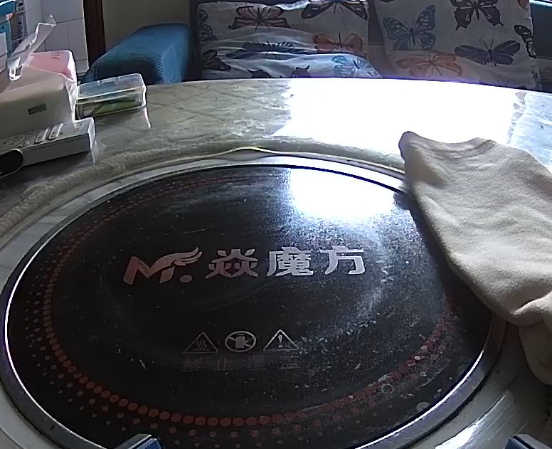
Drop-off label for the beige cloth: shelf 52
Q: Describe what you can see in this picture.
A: A round black cooktop with Chinese lettering is set into a shiny table, with a beige cloth item on the right, a few items on the left, and butterfly-patterned cushions behind.
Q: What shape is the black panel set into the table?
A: The black panel is round.
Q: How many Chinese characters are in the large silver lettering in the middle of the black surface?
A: Three characters
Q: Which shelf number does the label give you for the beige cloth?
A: The label says shelf 52.
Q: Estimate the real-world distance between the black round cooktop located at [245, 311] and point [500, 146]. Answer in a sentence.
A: The estimated distance from point [500, 146] to the black round cooktop located at [245, 311] is 21cm.
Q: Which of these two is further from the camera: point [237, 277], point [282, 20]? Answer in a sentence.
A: Comparing point [282, 20] and point [237, 277], the more distant object is point [282, 20].
